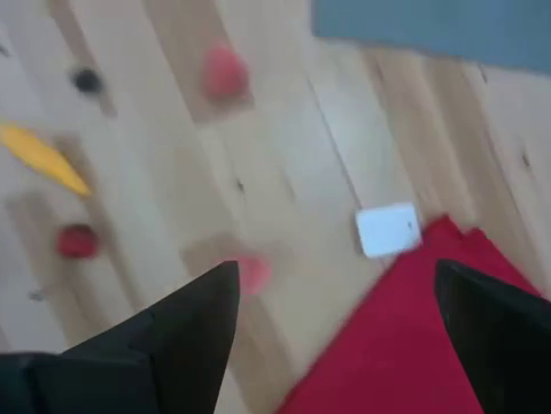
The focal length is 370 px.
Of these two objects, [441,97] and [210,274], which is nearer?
[210,274]

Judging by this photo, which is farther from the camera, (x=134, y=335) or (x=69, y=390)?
(x=134, y=335)

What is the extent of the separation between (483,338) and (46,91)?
28.4 cm

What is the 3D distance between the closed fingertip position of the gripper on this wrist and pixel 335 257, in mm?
166

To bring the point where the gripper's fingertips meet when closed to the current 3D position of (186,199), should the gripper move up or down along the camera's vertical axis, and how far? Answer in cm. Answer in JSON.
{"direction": "up", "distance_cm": 2.4}

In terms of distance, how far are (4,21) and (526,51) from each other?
1.257 feet

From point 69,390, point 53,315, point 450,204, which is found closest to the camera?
point 69,390

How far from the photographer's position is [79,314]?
0.253 metres

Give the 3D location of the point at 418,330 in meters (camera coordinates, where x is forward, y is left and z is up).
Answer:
(0.267, -0.106, -0.091)

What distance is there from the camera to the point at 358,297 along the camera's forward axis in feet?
0.892

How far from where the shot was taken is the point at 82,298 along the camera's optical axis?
25.3 cm

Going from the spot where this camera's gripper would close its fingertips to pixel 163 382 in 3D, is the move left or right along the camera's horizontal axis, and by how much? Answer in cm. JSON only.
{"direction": "left", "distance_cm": 3.7}

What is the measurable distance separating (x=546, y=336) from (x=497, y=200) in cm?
26.4

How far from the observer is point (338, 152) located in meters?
0.274

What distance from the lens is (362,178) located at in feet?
0.902

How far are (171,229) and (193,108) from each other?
0.278 ft

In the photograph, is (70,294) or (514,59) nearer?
(70,294)

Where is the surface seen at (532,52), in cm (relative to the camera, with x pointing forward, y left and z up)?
(29.0, -21.2, 12.8)

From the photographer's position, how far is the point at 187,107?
263mm

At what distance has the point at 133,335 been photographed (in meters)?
0.065

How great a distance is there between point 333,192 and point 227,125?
8.9 cm

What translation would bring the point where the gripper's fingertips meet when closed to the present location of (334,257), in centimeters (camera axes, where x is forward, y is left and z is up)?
(16.3, -2.5, -1.8)

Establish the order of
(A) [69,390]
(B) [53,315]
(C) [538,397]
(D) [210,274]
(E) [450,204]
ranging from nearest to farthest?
(A) [69,390] → (C) [538,397] → (D) [210,274] → (B) [53,315] → (E) [450,204]

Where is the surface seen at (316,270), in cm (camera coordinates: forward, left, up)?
(27.0, -3.0, -4.6)

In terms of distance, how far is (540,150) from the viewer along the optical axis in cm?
29.2

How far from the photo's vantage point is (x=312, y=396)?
25.8 centimetres
